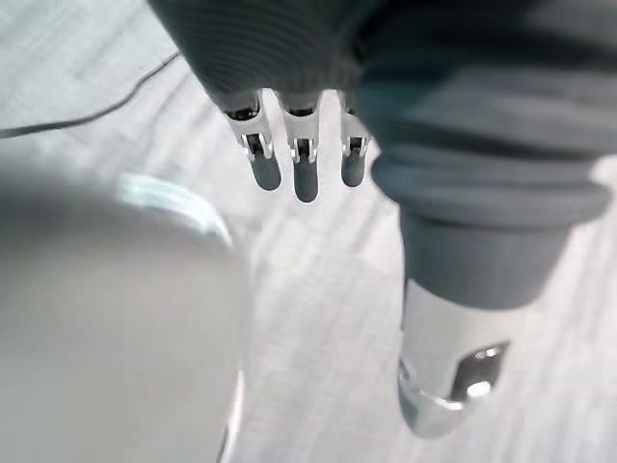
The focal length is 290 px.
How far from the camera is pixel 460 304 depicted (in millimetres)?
62

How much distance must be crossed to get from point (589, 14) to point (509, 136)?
0.024 m

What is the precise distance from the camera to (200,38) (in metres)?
0.053

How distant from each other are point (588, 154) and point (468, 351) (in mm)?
48

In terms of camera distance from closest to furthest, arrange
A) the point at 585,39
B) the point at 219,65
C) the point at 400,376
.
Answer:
the point at 585,39 < the point at 219,65 < the point at 400,376

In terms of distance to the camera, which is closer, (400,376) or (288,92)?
(288,92)

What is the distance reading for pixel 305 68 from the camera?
0.181 feet

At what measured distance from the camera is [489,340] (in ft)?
0.223

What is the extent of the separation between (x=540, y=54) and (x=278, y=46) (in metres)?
0.041

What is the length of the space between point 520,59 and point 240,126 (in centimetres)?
9.8

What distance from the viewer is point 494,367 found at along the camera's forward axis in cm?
9.0

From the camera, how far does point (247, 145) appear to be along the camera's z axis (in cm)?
13.7

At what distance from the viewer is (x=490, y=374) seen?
9.1cm

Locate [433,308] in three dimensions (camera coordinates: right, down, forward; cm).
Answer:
(2.6, 1.6, 6.5)

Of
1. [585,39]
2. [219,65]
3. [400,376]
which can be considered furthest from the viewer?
[400,376]

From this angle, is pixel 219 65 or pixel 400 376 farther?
pixel 400 376

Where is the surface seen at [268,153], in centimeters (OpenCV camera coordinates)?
(-2.4, -4.3, 14.5)

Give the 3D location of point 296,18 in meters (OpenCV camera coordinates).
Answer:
(-0.003, -0.034, 0.045)

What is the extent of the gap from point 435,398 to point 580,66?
0.273 ft

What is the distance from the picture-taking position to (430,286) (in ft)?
0.205

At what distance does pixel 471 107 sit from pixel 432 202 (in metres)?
0.015

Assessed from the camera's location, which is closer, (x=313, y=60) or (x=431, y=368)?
(x=313, y=60)

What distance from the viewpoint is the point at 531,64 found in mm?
41
